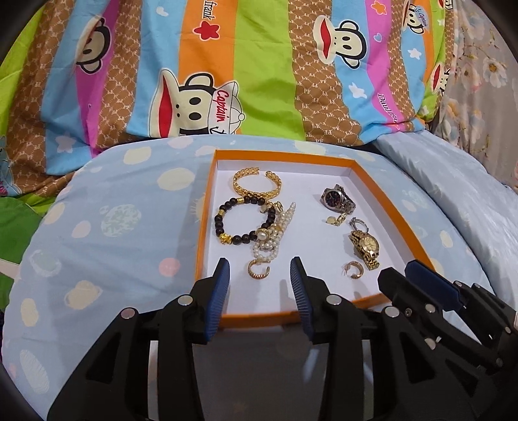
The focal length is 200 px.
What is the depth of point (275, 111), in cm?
41.5
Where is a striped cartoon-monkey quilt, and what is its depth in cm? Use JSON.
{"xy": [259, 65], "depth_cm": 38.2}
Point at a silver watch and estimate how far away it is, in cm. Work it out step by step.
Position in the image: (338, 198)
Opposite edges: (327, 188), (345, 213)
Size in pixels = sqrt((345 - 327)^2 + (213 - 188)^2) = 31 px
True size ≈ 3.7 cm
Distance = focal length * true size / size in pixels = 200 * 3.7 / 31 = 23.9 cm
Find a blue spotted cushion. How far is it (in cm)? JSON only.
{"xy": [113, 227], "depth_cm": 17.3}
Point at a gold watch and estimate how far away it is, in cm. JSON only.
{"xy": [364, 244], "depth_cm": 17.1}
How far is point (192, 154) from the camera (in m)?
0.30
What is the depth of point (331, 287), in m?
0.15
